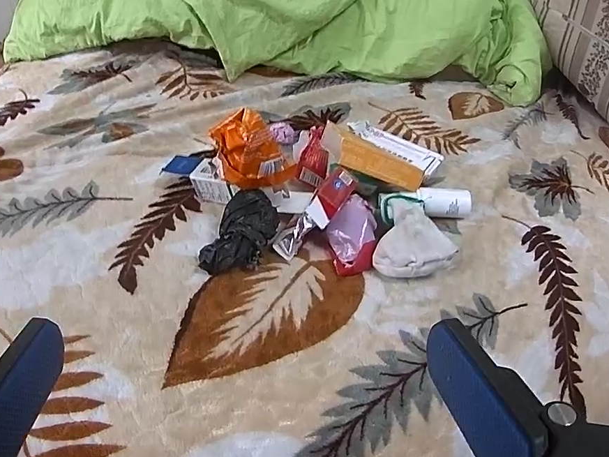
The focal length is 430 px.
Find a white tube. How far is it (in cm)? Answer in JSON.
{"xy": [447, 202], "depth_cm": 40.7}
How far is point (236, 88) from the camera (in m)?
0.663
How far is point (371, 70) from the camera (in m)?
0.729
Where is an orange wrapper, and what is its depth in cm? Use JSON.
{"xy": [248, 155], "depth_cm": 34.9}
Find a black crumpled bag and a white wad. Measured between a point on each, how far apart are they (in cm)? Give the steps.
Black crumpled bag: pixel (241, 231), depth ~ 34.2 cm
White wad: pixel (412, 249), depth ~ 34.0 cm
Gap in the image plane ~ 14.4 cm
Depth gap = 34.2 - 34.0 = 0.2 cm
Straight-line distance = sqrt(gap in the image plane**2 + depth gap**2) = sqrt(14.4**2 + 0.2**2) = 14.4 cm
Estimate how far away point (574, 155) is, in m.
0.547
